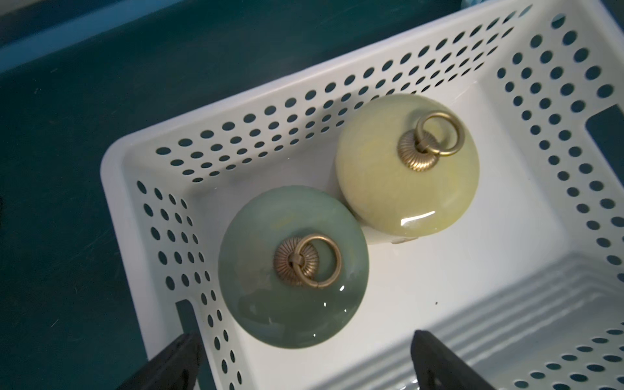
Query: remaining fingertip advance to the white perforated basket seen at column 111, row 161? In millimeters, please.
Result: Approx. 59 millimeters
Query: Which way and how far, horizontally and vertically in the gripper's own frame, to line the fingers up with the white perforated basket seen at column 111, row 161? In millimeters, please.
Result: Left: 110 millimeters / up: 56 millimeters
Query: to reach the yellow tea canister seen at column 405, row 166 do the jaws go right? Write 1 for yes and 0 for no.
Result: 1
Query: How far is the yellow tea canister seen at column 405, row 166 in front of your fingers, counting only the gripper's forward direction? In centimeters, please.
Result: Approx. 5 centimeters
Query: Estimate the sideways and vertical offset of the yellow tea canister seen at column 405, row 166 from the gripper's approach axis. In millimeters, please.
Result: Right: 50 millimeters / up: 57 millimeters
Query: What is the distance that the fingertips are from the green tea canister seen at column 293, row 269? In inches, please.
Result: Approx. 1 inch
